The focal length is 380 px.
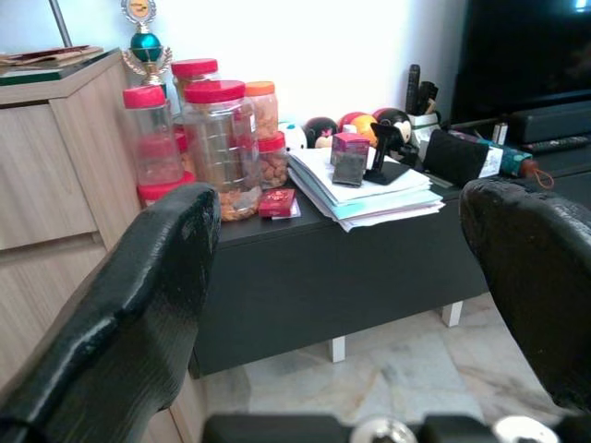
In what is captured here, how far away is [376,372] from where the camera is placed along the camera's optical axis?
1.060 metres

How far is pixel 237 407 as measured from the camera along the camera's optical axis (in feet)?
3.237

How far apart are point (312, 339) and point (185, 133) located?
0.526m

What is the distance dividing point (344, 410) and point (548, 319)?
1.016 m

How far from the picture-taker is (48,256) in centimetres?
43.8

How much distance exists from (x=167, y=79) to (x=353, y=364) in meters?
0.912

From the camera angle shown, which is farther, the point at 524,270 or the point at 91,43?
the point at 91,43

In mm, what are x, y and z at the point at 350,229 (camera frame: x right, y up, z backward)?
(110, -20, -710)

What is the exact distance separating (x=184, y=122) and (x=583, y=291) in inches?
28.27

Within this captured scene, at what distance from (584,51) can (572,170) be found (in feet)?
1.292

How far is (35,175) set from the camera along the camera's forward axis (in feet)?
1.285

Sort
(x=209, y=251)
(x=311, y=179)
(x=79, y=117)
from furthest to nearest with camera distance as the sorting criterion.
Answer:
(x=311, y=179) → (x=79, y=117) → (x=209, y=251)

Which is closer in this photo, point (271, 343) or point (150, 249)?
point (150, 249)

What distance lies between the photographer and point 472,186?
96mm

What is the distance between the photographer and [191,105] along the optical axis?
68.6 cm

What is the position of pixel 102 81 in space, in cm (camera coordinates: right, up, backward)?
(-28.2, 20.5, -56.0)

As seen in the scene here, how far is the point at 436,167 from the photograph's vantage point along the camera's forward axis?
89.0cm

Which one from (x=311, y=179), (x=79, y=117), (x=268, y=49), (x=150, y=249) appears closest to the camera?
(x=150, y=249)

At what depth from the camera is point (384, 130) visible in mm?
713

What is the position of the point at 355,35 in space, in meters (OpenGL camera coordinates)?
(0.167, 0.477, -0.974)

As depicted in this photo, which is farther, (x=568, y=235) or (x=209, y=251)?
(x=209, y=251)

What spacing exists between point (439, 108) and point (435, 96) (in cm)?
7.4

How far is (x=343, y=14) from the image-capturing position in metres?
0.939
